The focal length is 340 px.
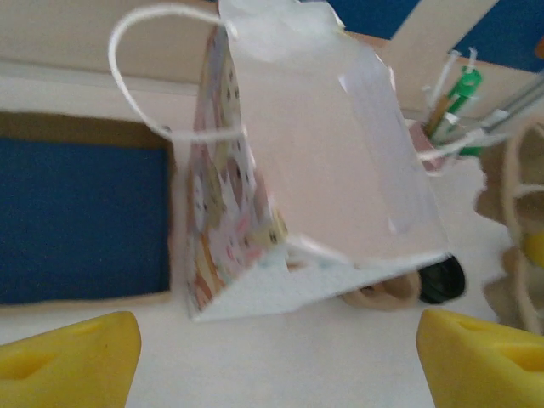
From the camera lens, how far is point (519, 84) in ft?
2.298

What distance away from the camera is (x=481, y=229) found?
608 mm

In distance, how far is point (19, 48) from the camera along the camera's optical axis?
0.450 meters

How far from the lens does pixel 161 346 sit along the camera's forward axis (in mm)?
363

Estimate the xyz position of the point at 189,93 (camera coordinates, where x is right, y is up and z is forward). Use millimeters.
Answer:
(-131, 174, 528)

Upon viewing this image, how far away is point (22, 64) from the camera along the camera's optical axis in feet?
1.530

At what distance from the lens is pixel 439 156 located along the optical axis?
0.481 meters

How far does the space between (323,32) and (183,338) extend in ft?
1.115

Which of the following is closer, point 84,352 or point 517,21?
point 84,352

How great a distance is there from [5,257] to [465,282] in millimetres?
577

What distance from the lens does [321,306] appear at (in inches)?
17.51

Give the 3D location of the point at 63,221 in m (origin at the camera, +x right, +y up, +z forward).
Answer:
(-0.237, -0.020, 0.376)

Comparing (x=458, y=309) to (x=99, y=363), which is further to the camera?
(x=458, y=309)

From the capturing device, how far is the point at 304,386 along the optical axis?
1.295 ft

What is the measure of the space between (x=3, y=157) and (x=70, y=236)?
12.5 cm

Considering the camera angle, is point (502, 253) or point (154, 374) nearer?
point (154, 374)

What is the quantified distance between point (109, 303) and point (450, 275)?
1.510 feet

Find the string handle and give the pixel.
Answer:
(113, 53)
